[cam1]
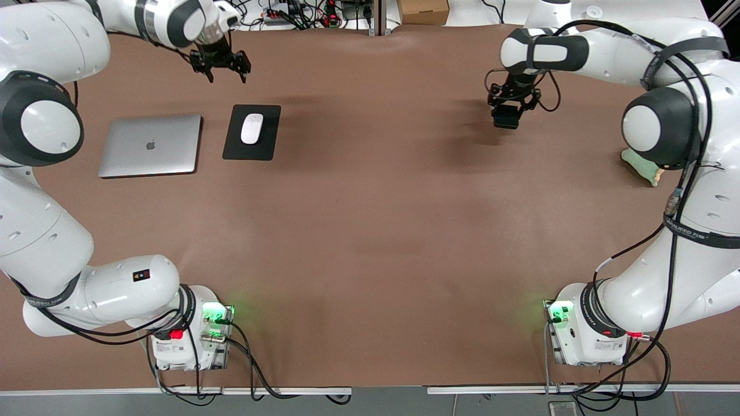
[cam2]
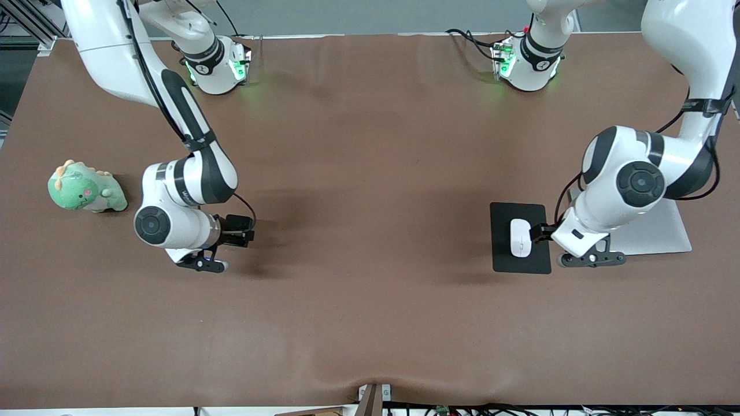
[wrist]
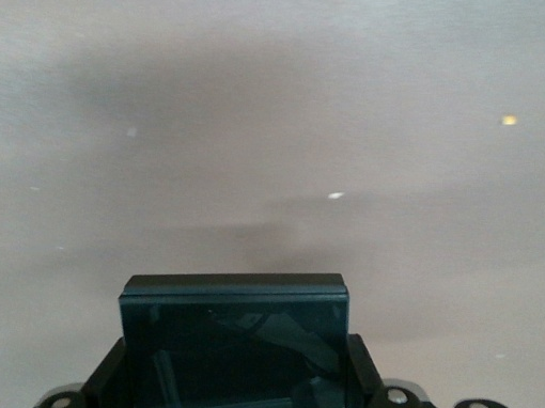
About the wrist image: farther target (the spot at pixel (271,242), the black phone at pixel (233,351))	the spot at pixel (271,242)
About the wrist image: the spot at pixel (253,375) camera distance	134 millimeters
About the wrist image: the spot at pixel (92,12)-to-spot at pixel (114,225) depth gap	35 millimeters
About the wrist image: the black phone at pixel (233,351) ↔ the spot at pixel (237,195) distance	83 millimeters
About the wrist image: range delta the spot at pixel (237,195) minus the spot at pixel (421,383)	-42 millimeters
